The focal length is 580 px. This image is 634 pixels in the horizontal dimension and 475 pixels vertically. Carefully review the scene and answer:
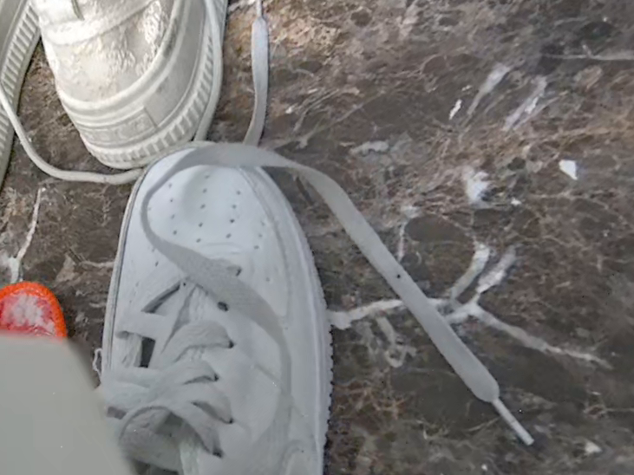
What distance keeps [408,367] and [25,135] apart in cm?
25.3

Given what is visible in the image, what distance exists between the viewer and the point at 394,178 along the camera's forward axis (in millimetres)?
271

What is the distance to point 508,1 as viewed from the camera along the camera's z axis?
0.959ft

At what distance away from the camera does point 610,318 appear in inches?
9.00

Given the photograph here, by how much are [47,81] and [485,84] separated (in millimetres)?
251

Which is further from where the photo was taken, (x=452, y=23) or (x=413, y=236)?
(x=452, y=23)

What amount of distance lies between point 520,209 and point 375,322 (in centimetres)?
6.5

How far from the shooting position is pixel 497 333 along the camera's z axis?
23.4 cm

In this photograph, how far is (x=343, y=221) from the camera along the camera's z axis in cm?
26.6

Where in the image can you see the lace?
(421, 304)

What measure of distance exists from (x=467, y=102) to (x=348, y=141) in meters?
0.05

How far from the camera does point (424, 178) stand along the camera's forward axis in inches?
10.56

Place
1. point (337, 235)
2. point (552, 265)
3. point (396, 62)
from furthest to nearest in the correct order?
point (396, 62), point (337, 235), point (552, 265)

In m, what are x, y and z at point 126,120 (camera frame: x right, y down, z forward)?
(-0.093, -0.052, 0.281)

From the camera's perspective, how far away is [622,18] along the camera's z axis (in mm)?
275

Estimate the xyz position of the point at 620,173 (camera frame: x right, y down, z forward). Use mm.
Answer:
(102, -18, 250)

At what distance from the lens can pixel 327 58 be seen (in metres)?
0.31

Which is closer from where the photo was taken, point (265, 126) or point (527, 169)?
point (527, 169)
